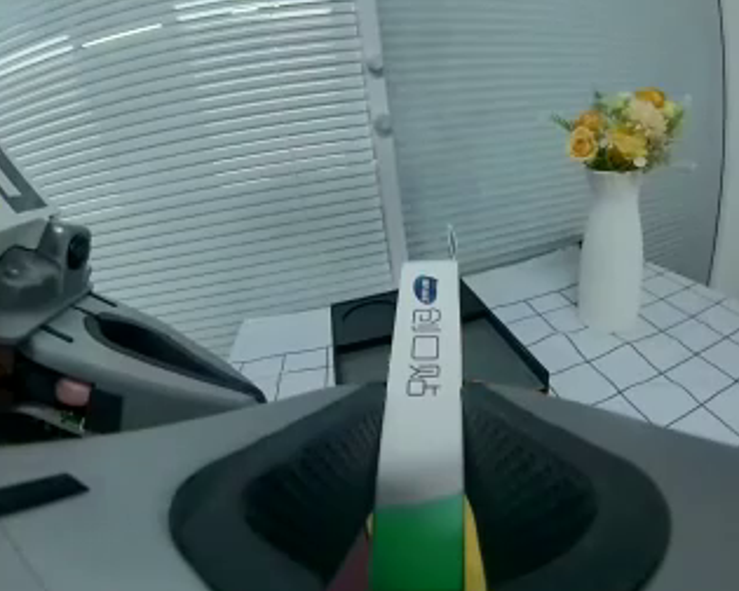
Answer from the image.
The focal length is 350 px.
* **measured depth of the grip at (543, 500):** 7 cm
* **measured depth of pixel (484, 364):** 38 cm
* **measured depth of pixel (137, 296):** 67 cm
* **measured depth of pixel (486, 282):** 67 cm
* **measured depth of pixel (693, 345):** 38 cm
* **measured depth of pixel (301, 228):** 66 cm
